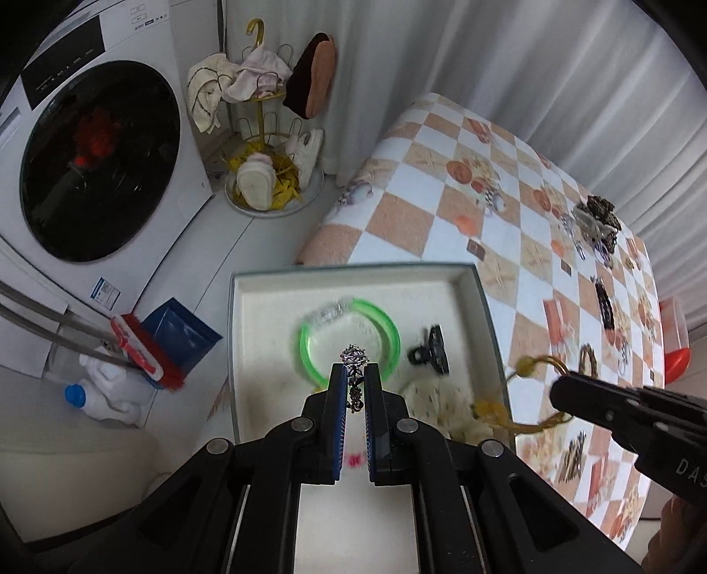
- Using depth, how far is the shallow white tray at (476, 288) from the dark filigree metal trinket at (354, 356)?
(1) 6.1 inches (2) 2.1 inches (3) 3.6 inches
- 1
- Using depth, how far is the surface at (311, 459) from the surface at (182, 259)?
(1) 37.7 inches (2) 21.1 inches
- 1
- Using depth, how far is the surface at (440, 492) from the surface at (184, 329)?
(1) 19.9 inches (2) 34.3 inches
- 2
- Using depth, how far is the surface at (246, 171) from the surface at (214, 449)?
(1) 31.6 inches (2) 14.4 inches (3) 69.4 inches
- 1
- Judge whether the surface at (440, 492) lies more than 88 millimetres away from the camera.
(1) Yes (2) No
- 2
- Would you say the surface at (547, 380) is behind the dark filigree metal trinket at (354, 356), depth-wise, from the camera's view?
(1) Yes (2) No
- 1
